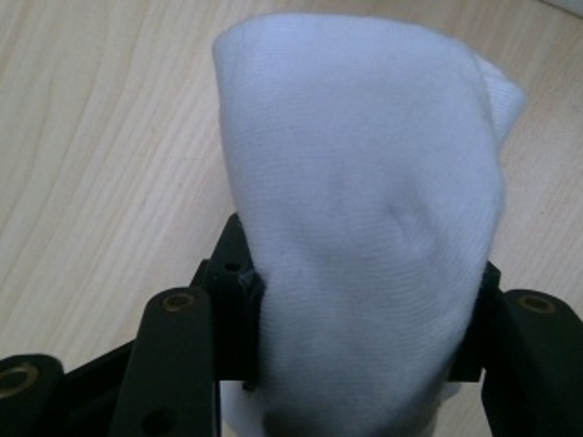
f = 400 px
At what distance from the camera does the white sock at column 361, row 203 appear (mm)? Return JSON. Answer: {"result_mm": 74}
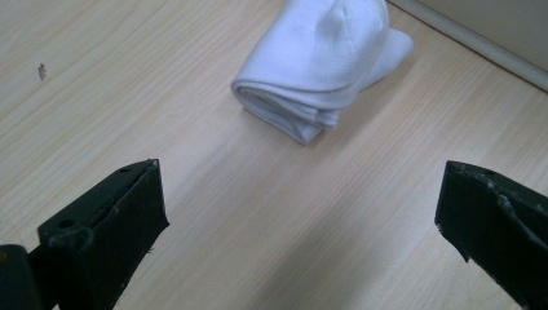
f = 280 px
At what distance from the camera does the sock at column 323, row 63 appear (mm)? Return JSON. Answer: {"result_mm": 148}
